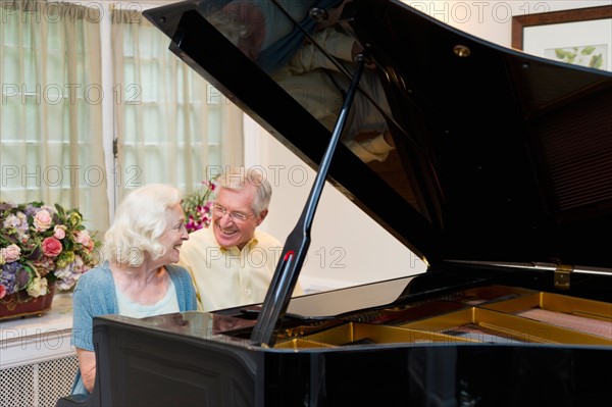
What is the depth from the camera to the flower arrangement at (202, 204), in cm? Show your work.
Edge pixels: (217, 175), (190, 233)
True size across the line of sight ≈ 32.5 cm
Apparent size = √((217 − 190)² + (233 − 175)²) = 64 px
Focal length ≈ 810 px
Depth = focal length × true size ÷ apparent size = 810 × 32.5 ÷ 64 = 411.3 cm
